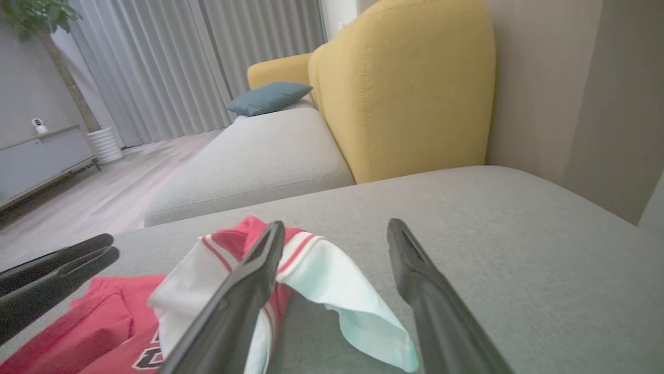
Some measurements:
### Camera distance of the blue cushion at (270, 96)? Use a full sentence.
The estimated depth of the blue cushion at (270, 96) from the camera is 164.5 cm.

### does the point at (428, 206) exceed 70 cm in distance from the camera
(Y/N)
N.

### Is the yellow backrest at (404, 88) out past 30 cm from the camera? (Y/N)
Y.

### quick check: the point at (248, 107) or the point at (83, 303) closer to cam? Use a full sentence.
The point at (248, 107) and the point at (83, 303) differ in depth, and the closer of them is the point at (83, 303).

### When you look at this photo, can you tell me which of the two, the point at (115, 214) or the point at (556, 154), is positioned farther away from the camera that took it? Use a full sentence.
As for the point at (115, 214) and the point at (556, 154), the farther away is the point at (115, 214).

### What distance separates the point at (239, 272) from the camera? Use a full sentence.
Along the camera's viewing axis, the point at (239, 272) is 8.1 cm out.

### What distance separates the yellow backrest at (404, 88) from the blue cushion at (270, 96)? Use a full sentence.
The 3D distance between the yellow backrest at (404, 88) and the blue cushion at (270, 96) comes to 134.9 cm.

